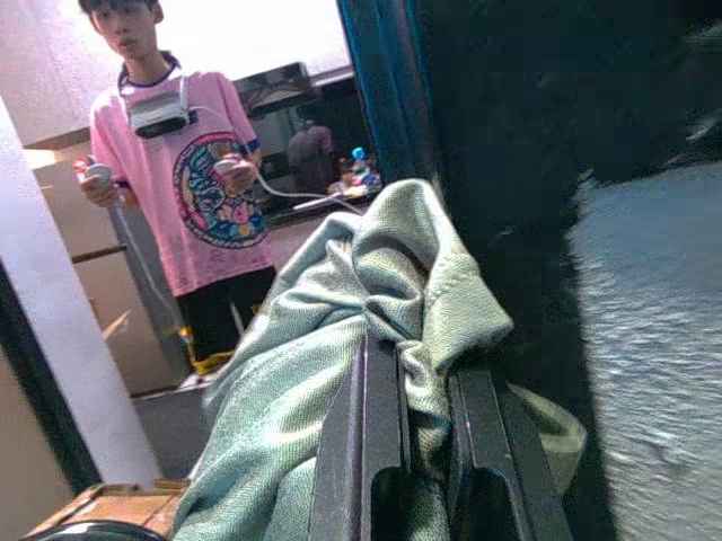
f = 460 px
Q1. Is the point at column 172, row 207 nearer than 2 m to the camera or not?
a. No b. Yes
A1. b. Yes

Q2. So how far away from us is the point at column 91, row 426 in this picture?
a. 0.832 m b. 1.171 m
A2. b. 1.171 m

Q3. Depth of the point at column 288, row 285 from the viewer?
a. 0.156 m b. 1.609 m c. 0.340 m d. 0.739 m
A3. a. 0.156 m

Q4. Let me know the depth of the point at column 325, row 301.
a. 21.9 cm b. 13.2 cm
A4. b. 13.2 cm

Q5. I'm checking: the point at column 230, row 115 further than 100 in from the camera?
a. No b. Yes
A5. a. No

